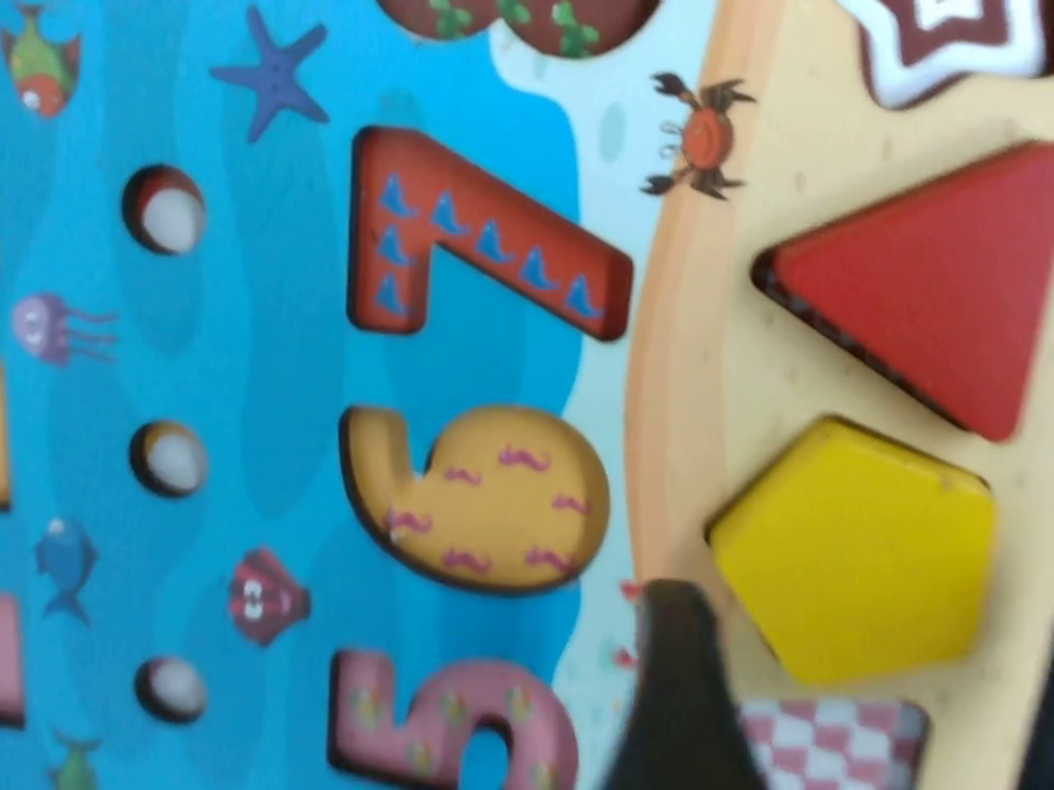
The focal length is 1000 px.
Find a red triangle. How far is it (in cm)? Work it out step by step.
Pixel: (931, 297)
Endpoints: (896, 197), (997, 440)
Size in the image = sqrt((997 - 896)^2 + (440 - 197)^2) = 263 px
True size: about 3.2 cm
Depth = focal length * true size / size in the image = 1000 * 3.2 / 263 = 12.2 cm
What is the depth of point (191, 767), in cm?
15.8
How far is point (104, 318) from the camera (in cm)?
13.9
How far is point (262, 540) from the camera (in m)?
0.145
